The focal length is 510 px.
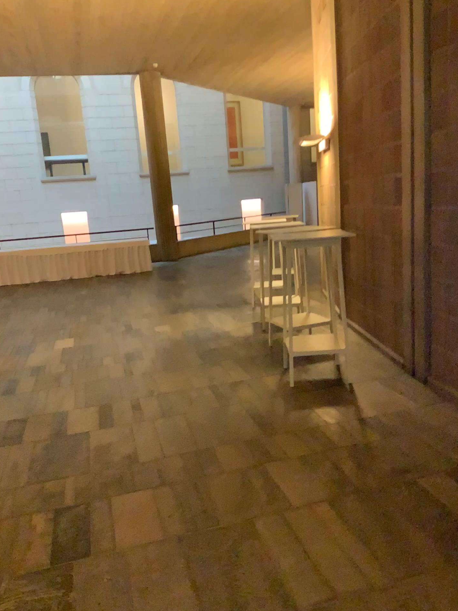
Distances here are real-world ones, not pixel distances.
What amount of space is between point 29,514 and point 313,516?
4.65 feet

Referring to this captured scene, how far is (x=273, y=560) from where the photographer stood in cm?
214

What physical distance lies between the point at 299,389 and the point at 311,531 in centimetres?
173

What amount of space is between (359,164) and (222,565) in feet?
12.8

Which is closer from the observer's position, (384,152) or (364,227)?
(384,152)

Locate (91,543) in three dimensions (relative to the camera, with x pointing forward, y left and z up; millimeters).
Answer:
(2341, 623, -1083)

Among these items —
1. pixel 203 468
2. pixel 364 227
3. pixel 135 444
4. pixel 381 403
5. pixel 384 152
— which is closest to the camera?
pixel 203 468

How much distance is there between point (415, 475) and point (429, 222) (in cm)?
182

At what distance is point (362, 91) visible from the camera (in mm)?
4715

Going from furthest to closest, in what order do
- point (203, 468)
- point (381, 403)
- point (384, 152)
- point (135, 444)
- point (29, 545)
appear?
point (384, 152) > point (381, 403) > point (135, 444) > point (203, 468) > point (29, 545)

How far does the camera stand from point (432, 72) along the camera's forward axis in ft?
11.1

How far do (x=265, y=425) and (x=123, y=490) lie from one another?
3.49 ft

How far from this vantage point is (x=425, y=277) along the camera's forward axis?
3.76 meters

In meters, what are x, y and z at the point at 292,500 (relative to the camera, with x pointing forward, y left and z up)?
(2.56, -0.32, -0.97)

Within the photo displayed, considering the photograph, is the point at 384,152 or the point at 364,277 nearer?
the point at 384,152

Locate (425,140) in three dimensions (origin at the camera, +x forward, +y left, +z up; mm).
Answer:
(3585, -1377, 1159)

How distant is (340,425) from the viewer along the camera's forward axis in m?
3.31

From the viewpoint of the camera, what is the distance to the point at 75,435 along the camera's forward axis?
346 cm

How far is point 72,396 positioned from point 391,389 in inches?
98.9

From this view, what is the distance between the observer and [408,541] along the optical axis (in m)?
2.20

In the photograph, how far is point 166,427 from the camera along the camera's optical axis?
349 centimetres

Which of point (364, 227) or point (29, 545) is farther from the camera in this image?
point (364, 227)

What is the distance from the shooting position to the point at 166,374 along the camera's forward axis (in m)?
4.57
